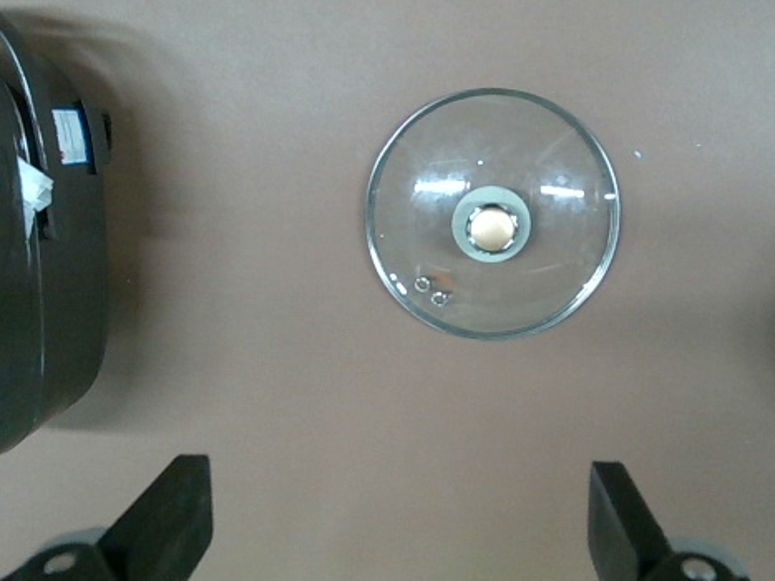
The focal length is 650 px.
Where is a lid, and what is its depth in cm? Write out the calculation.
Location: (493, 203)
Opposite edges: (368, 203), (617, 224)
Apparent span = √((617 − 368)² + (224 − 203)²) = 250 px
Real span ≈ 23.9 cm
Distance = focal length × real span ÷ apparent span = 650 × 23.9 ÷ 250 = 62.1 cm
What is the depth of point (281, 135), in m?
0.611
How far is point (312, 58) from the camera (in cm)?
59.6
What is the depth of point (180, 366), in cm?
66.0
